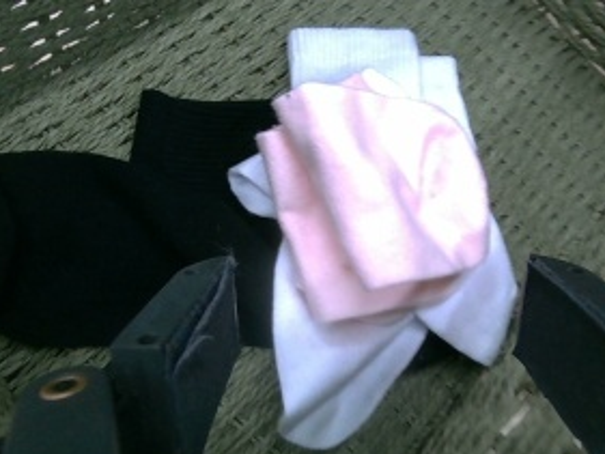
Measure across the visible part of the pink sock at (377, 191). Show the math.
True span ≈ 9.0 cm
Edges: (276, 218), (478, 166)
Apparent span = √((478 - 276)² + (218 - 166)²) = 209 px
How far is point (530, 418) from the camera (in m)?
0.146
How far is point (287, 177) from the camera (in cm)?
17.8
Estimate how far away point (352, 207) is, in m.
0.176
